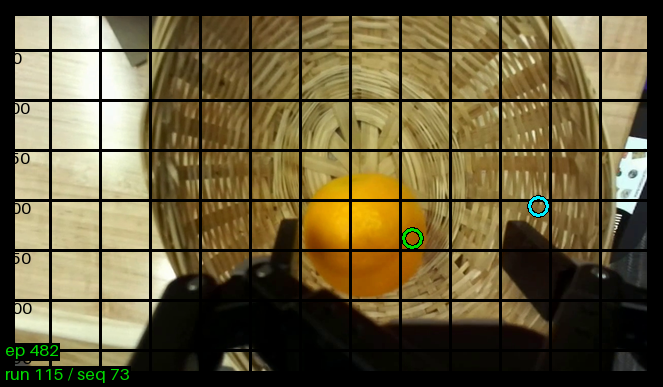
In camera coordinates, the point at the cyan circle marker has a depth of 166 mm.
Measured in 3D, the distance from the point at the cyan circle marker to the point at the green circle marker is 60 mm.
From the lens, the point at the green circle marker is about 158 mm away.
